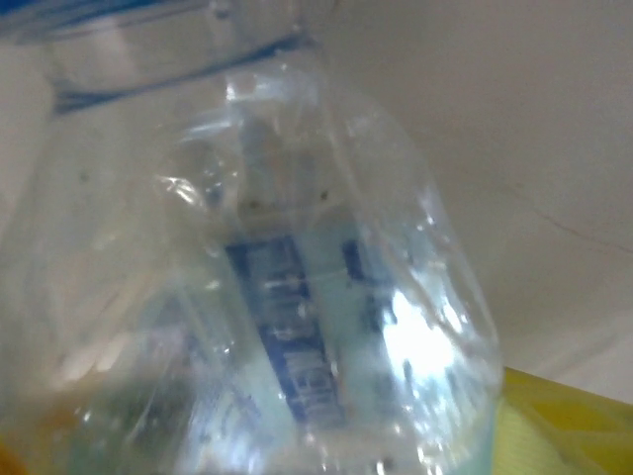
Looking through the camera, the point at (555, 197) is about 3.1 inches away.
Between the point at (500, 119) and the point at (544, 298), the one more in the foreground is the point at (500, 119).
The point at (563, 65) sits 2.6 inches from the camera.
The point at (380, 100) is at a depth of 2.8 inches.
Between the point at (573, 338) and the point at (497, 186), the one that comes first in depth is the point at (497, 186).
